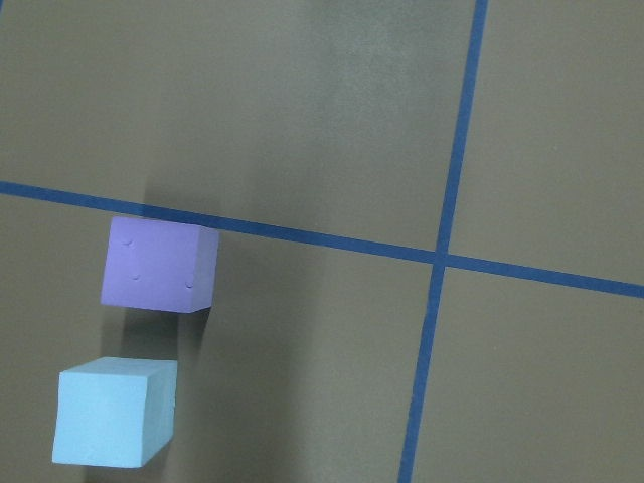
Edge to edge, the purple block at pixel x=159, y=262 spans 3.1 inches.
distance from the purple block at pixel x=159, y=262 to the blue block at pixel x=115, y=422 is roughly 4.3 inches
